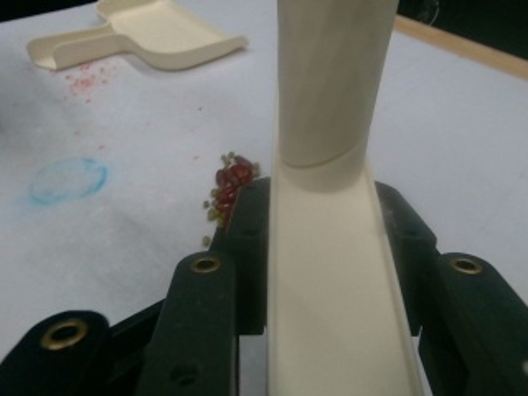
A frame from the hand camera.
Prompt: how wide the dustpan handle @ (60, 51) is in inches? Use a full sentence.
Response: The width of the dustpan handle @ (60, 51) is 1.3 inches.

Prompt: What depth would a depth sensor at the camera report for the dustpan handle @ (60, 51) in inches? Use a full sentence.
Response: The distance between the lens and the dustpan handle @ (60, 51) is 12.9 inches.

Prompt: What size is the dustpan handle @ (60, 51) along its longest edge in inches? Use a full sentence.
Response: The physical length of the dustpan handle @ (60, 51) comes to roughly 3.3 inches.

